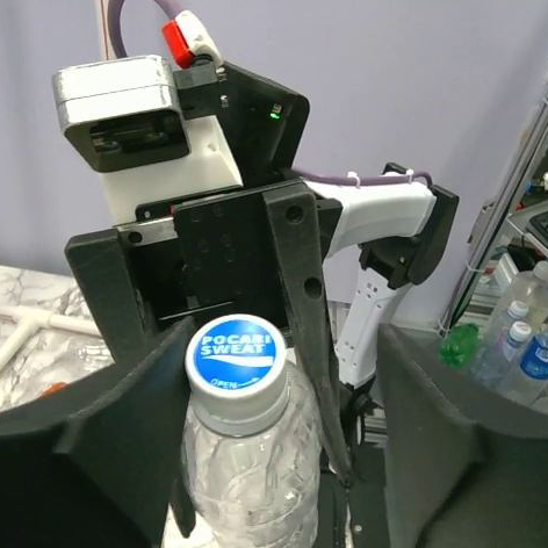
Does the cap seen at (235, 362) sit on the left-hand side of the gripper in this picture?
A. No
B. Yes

B

